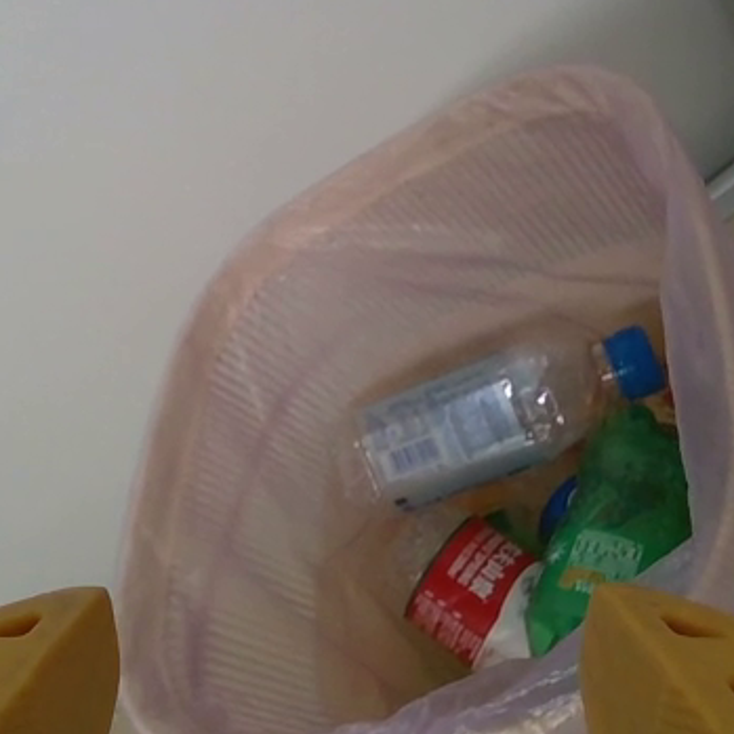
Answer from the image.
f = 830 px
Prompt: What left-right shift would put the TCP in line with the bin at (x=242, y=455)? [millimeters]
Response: Left 51 millimeters.

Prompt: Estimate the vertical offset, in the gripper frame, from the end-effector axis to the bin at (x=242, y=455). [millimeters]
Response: Down 157 millimeters.

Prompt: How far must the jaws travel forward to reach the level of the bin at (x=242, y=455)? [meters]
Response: Approximately 0.250 meters.

